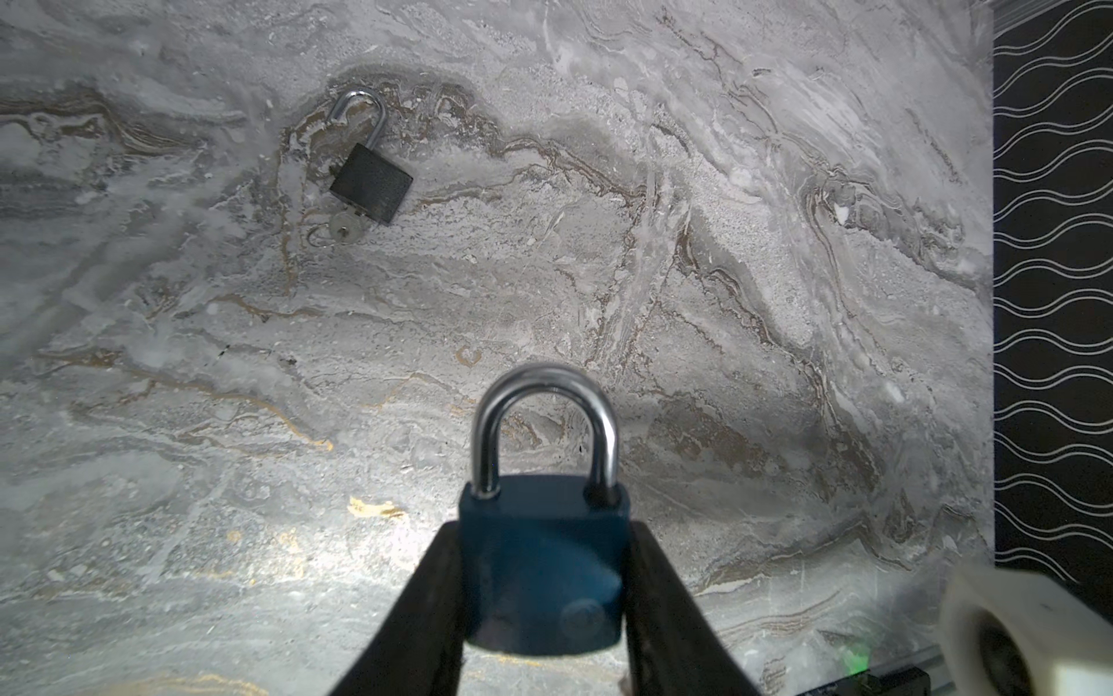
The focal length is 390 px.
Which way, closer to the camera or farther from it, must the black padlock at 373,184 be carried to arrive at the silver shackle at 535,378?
closer
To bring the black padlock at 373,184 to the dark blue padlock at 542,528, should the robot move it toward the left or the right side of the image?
right
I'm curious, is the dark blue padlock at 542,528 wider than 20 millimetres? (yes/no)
yes
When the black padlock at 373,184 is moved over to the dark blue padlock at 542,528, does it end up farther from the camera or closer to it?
closer
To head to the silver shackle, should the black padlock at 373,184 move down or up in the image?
down
